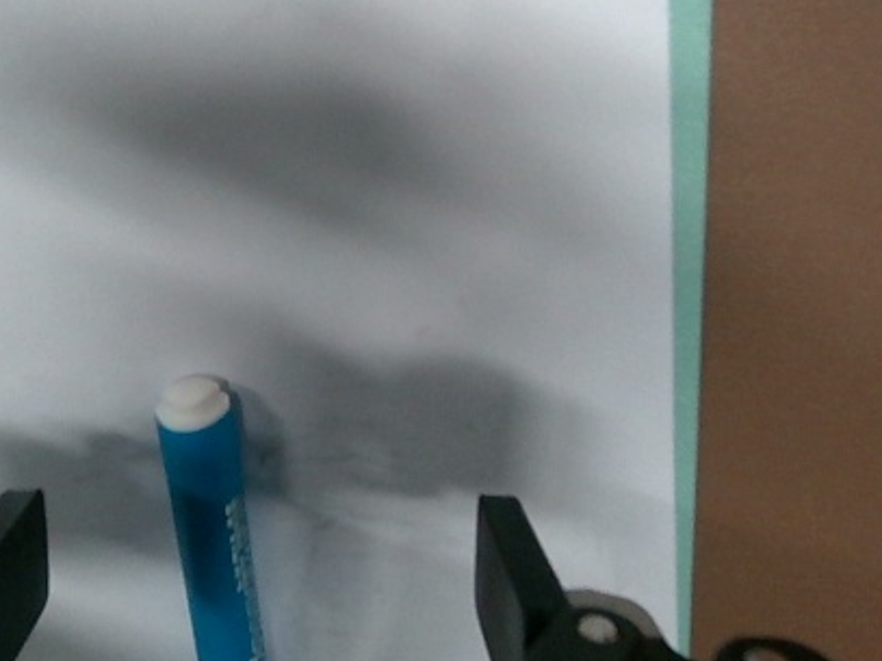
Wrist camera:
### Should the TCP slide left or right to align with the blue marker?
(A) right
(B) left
(B)

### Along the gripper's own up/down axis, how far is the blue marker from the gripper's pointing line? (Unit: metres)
Down: 0.010m.

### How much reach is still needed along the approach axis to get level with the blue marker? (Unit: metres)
0.009m.

